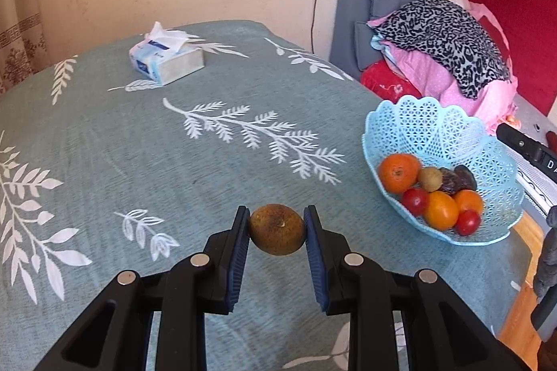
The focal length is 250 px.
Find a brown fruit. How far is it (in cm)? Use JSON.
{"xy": [276, 229], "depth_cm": 10.5}
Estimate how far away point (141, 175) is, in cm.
24.2
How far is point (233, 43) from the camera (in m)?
0.513
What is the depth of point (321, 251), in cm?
8.2
